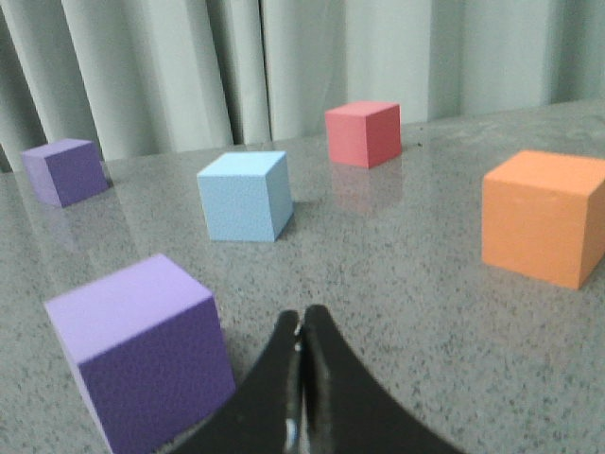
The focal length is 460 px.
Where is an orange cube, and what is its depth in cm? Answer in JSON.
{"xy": [543, 230], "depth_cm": 28.0}
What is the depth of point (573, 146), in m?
0.509
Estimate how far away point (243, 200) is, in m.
0.380
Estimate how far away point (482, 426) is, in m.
0.204
